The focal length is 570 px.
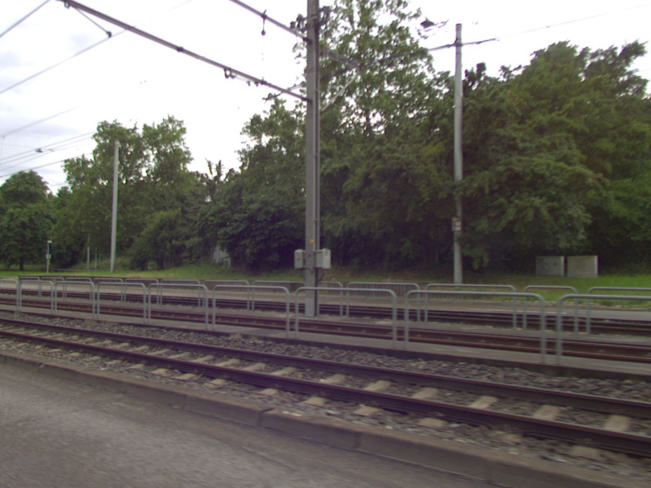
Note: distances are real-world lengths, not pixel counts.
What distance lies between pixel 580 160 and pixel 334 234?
11.5m

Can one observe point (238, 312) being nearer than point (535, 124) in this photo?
Yes

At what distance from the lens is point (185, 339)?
1018 centimetres

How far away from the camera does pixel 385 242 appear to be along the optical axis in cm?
3054

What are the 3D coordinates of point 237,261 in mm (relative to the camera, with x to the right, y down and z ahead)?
(-6079, 1187, 38486)

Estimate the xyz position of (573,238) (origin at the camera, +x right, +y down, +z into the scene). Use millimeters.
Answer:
(10123, -195, 25329)

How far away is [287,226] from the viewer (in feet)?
106

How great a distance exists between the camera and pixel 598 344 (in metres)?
10.3

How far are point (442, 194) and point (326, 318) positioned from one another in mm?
12315

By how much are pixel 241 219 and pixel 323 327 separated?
23.3 meters

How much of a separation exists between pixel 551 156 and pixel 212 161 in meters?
23.8

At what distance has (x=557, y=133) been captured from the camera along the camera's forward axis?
27403mm

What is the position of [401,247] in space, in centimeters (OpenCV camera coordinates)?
(349, 18, 2780)

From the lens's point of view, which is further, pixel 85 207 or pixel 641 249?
pixel 85 207

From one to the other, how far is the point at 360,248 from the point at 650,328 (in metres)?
19.6

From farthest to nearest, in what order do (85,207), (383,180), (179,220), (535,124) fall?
(85,207), (179,220), (535,124), (383,180)

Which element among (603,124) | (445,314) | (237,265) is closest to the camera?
(445,314)

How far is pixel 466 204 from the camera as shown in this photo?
2736 centimetres

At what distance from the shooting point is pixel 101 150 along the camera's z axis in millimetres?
56148

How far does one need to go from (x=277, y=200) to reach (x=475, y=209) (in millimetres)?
10690

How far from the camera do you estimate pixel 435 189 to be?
25181 millimetres

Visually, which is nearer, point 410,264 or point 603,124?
point 410,264

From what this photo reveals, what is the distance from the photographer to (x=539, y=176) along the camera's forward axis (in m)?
24.6
